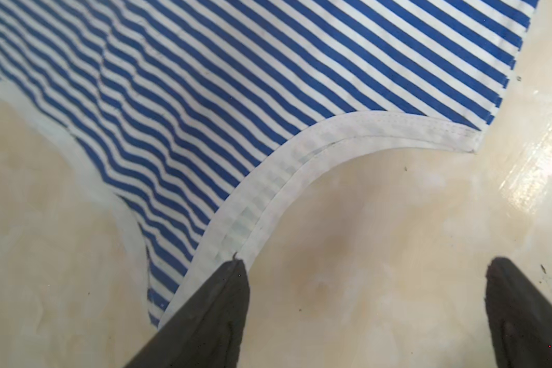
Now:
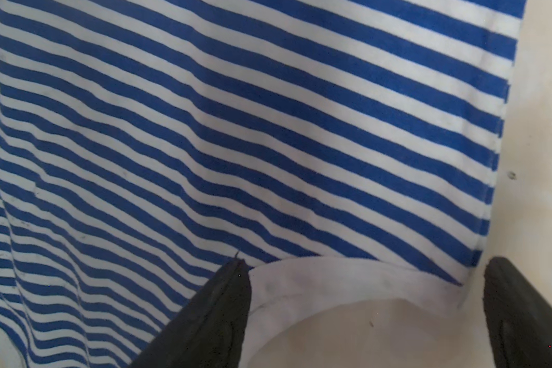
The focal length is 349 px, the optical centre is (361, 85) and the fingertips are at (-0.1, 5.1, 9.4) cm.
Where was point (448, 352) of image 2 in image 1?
[452, 194]
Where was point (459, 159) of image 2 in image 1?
[493, 59]
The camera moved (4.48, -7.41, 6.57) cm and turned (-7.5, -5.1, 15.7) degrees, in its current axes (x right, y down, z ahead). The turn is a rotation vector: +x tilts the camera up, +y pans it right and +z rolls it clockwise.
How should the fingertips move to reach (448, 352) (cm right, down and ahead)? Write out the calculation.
In image 1: (452, 194)
Lens distortion: small
Corrected for the turn = (452, 194) rotated by (7.5, 5.1, -15.7) degrees = (503, 116)
Parallax in y = 116 − 352 = -236 px
Pixels from centre = 116 − 85 = 31 px
Depth = (focal length × move down − pixels from centre × move ahead) / parallax = (349 × (-7.41) − 31 × 6.57) / (-236) = (-2586.09 − 203.67) / (-236) = -2789.76 / (-236) = 11.8 cm
Right of the camera ≈ 2.9 cm
Down from the camera ≈ 8.5 cm
Offset = (right, down, depth) − fingertips = (2.9, 8.5, 11.8) − (-0.1, 5.1, 9.4) = (3.0, 3.4, 2.4) cm
Between the fingers? no
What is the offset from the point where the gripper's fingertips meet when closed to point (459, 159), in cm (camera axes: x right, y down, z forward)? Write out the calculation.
In image 1: (493, 59)
Lens distortion: small
Corrected for the turn = (493, 59) rotated by (7.5, 5.1, -15.7) degrees = (514, -31)
Parallax in y = -31 − 159 = -190 px
Pixels from centre = -31 − 85 = -116 px
Depth = (focal length × move down − pixels from centre × move ahead) / parallax = (349 × (-7.41) − (-116) × 6.57) / (-190) = (-2586.09 − (-762.12)) / (-190) = -1823.97 / (-190) = 9.6 cm
Right of the camera = (x − centre x) × depth / focal length = (459 − 361) × 9.6 / 349 = 2.7 cm
Down from the camera = (y − centre y) × depth / focal length = (159 − 85) × 9.6 / 349 = 2.0 cm
Offset = (right, down, depth) − fingertips = (2.7, 2.0, 9.6) − (-0.1, 5.1, 9.4) = (2.8, -3.1, 0.2) cm
Between the fingers? no
